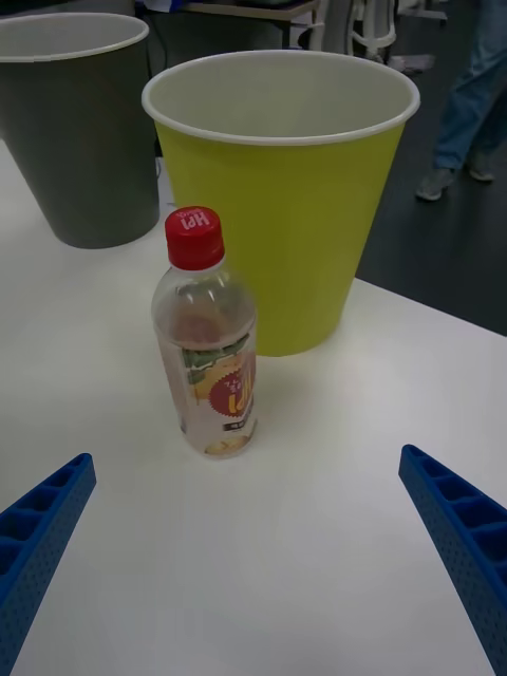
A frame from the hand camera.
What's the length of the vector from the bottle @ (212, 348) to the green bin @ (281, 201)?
Best guess: 11.5 cm.
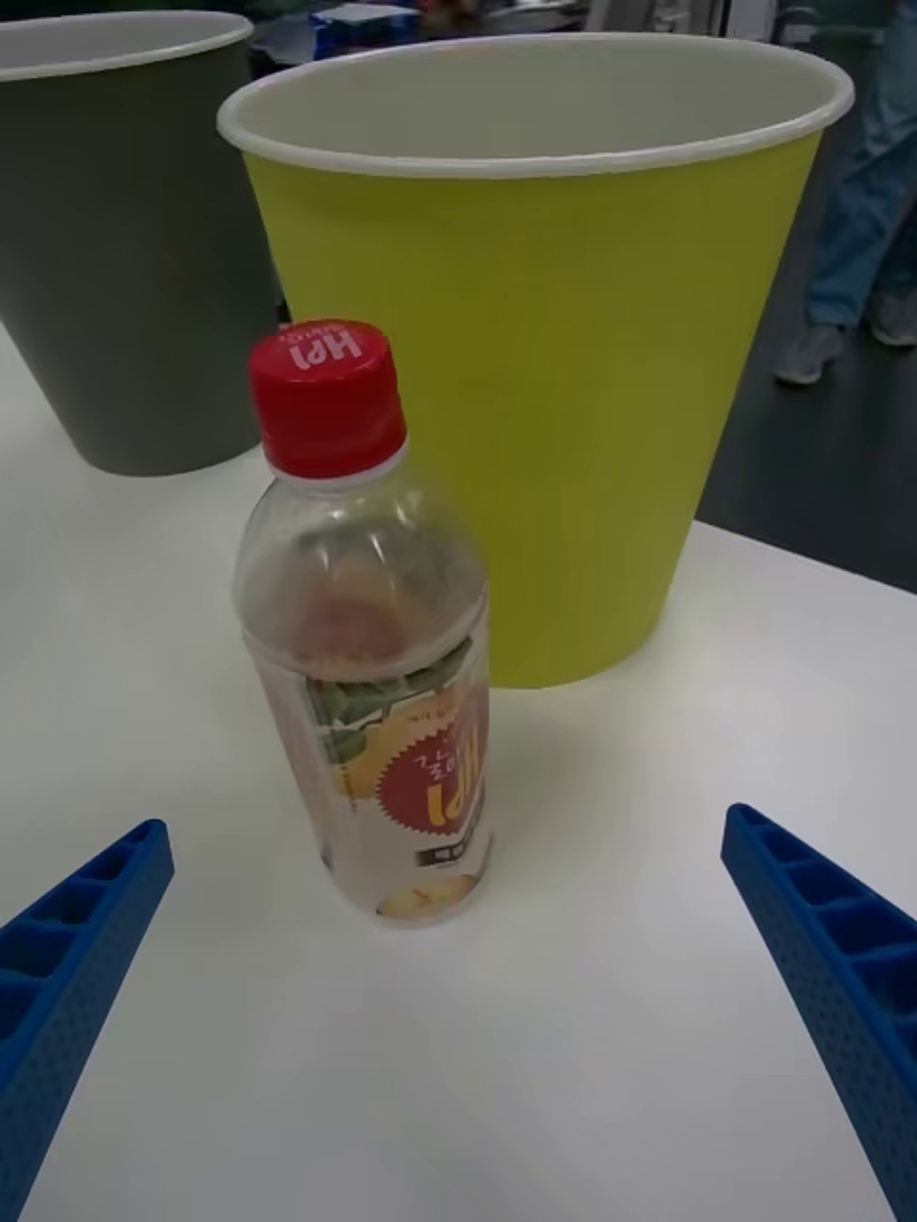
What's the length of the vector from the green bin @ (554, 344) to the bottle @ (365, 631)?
Best guess: 11.0 cm.
